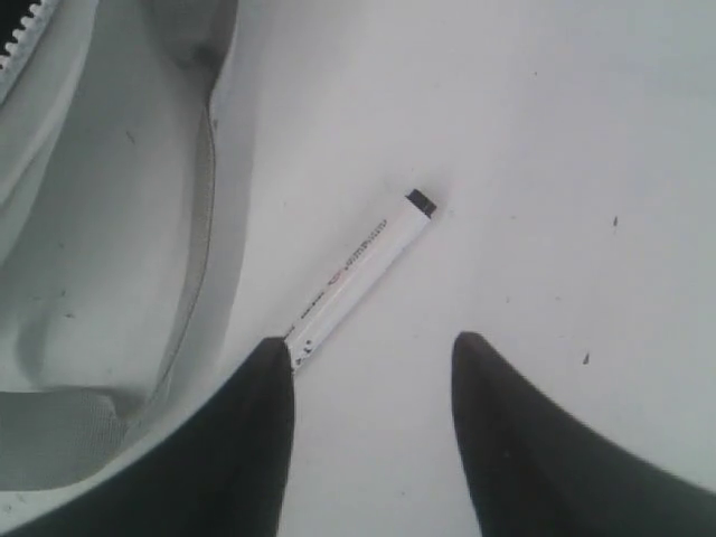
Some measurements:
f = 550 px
Prompt: The marker at (358,274) — depth? Answer in a sentence.
Response: It's 21.4 cm away.

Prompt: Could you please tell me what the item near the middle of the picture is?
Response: It looks like a white marker with a dark end.

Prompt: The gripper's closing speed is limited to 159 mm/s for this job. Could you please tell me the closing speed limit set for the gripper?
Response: 159 mm/s

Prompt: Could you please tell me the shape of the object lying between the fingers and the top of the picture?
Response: A long, thin cylinder

Prompt: Give me the range from the camera to the spot at pixel (571,329). Tell me briefly.
Response: Depth: 22.5 cm.

Prompt: What is the true 3D distance from the spot at pixel (623,313) to the marker at (358,274)? Tell me briefly.
Response: Roughly 10.9 cm.

Prompt: Please report the distance between the lens and the spot at pixel (440,19). Tell me briefly.
Response: 21.0 cm from the camera.

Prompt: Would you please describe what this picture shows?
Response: A white marker with a dark end lies on a pale, speckled surface in front of two dark gripper fingers, with a grey and white fabric-like item with a zipper on the left.

